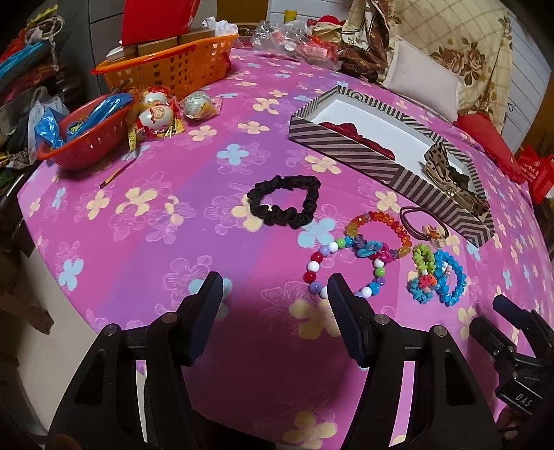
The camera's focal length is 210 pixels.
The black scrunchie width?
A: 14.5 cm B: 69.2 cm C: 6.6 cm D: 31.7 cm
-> C
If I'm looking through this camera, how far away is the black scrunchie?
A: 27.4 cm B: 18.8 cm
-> B
